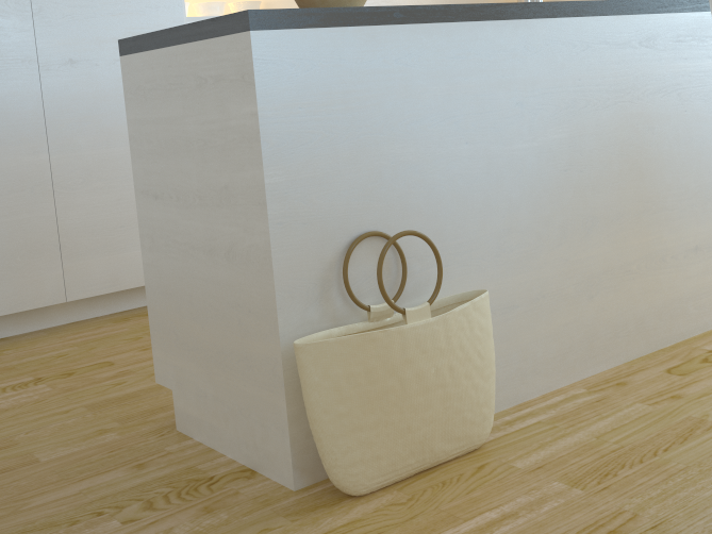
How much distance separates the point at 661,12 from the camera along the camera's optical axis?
2.52 metres

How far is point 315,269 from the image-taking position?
189 centimetres

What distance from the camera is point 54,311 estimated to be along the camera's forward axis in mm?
3510

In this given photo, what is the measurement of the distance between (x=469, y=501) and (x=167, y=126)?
3.34 feet

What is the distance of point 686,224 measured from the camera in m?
2.67

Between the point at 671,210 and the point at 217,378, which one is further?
the point at 671,210

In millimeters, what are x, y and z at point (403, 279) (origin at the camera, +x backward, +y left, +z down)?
(-2013, -101, 25)

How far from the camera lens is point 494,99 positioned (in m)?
2.16

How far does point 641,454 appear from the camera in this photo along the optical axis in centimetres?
196

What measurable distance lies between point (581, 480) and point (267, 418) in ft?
2.06

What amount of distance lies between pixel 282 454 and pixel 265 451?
0.07 metres

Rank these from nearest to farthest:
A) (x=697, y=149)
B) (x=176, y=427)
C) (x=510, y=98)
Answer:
(x=510, y=98)
(x=176, y=427)
(x=697, y=149)

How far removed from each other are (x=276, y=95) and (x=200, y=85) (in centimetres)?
22

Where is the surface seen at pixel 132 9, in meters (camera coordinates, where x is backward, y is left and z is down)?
(-3.47, 0.85, -0.97)

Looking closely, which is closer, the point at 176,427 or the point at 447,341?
the point at 447,341

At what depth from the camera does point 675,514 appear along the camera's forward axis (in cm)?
170

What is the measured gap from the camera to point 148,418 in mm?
2416

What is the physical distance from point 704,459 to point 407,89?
951mm

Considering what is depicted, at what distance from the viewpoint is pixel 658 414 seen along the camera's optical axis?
7.12ft

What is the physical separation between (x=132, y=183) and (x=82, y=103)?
356 mm

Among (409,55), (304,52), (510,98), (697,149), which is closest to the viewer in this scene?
(304,52)

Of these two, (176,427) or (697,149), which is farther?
(697,149)

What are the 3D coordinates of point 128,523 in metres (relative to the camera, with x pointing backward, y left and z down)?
(-1.83, 0.43, 0.49)
